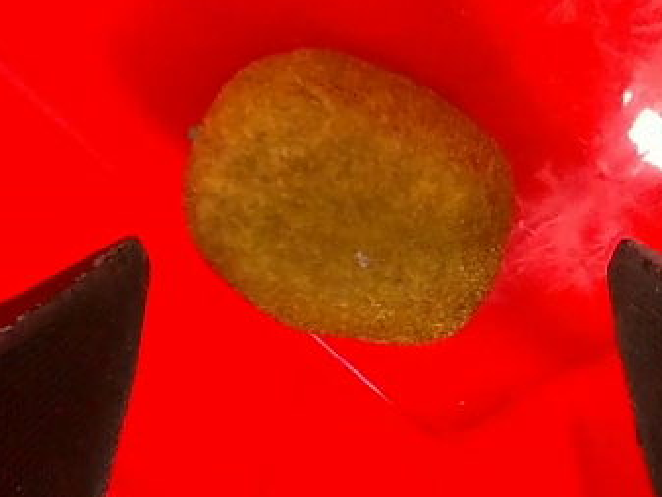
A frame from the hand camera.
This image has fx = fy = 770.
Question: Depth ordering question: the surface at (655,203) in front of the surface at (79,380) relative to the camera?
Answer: No

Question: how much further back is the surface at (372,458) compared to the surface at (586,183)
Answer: 3.0 cm

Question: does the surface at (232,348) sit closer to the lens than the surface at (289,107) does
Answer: No

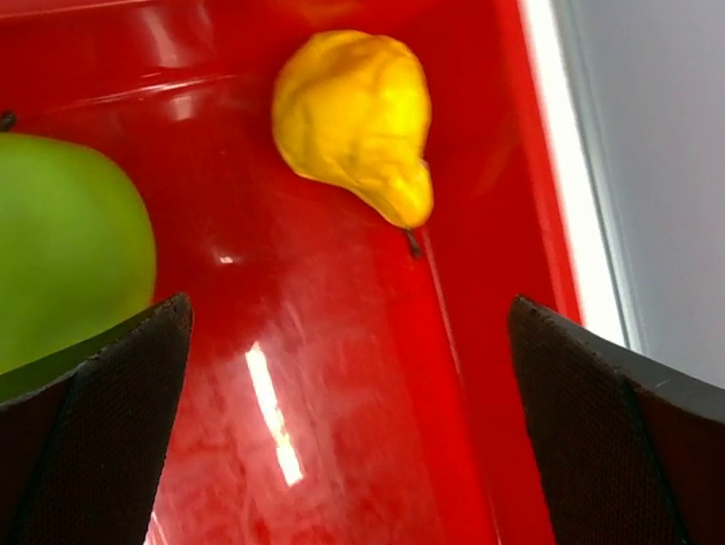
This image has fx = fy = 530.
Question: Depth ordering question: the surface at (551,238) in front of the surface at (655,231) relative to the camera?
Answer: Yes

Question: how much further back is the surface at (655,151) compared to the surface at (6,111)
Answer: 15.8 cm

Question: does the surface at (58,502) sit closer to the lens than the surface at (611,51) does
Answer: Yes

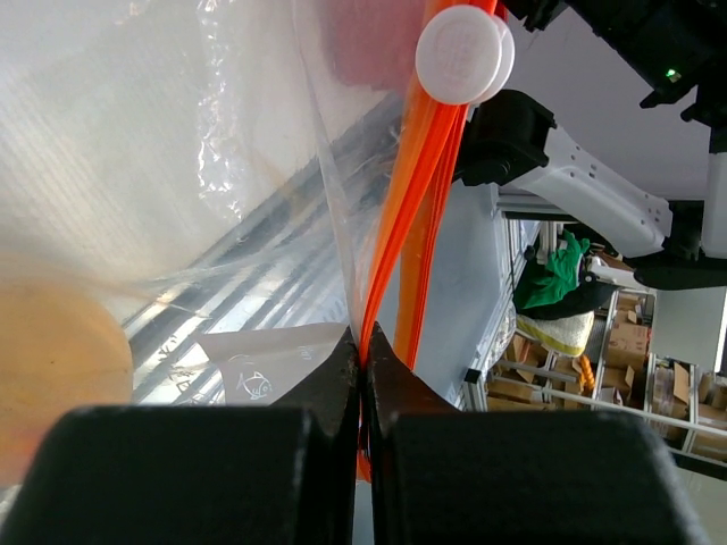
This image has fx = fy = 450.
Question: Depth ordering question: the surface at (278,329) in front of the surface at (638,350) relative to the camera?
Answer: Yes

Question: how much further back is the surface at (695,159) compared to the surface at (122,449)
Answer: 64.3 cm

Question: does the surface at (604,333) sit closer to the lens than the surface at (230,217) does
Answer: No

